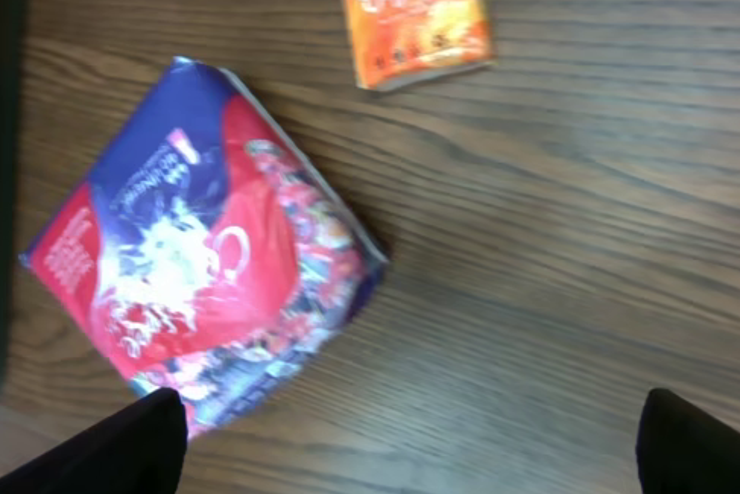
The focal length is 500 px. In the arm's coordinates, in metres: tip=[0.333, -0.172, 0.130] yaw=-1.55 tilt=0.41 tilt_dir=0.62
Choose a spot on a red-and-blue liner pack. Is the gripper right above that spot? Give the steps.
Red-and-blue liner pack: at (207, 259)
Where the gripper would land: (471, 281)
Offset right in the image: about -0.099 m
Offset up in the image: about 0.014 m
Image right, in the arm's axes = (cos(yaw), sin(yaw)) = (cos(-1.55), sin(-1.55)) = (0.021, -1.000)
Image up, in the arm's axes = (-sin(yaw), cos(yaw)) = (1.000, 0.021)
Move = offset right * image right + offset up * image up = -0.099 * (0.021, -1.000) + 0.014 * (1.000, 0.021) = (0.012, 0.099) m
New position = tip + move = (0.333, -0.172) + (0.012, 0.099) = (0.345, -0.073) m
Distance to move = sqrt(0.012^2 + 0.099^2) = 0.100 m
Lined up (within 0.02 m)? 0.100 >= 0.02, so no
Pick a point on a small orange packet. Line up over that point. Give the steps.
Small orange packet: at (417, 6)
Where the gripper would land: (471, 281)
Offset right in the image: about -0.021 m
Offset up in the image: about 0.111 m
Image right, in the arm's axes = (cos(yaw), sin(yaw)) = (cos(-1.55), sin(-1.55)) = (0.021, -1.000)
Image up, in the arm's axes = (-sin(yaw), cos(yaw)) = (1.000, 0.021)
Move = offset right * image right + offset up * image up = -0.021 * (0.021, -1.000) + 0.111 * (1.000, 0.021) = (0.111, 0.023) m
New position = tip + move = (0.333, -0.172) + (0.111, 0.023) = (0.444, -0.149) m
Distance to move = sqrt(0.111^2 + 0.023^2) = 0.113 m
Lined up before the move (within 0.02 m)? 0.113 >= 0.02, so no
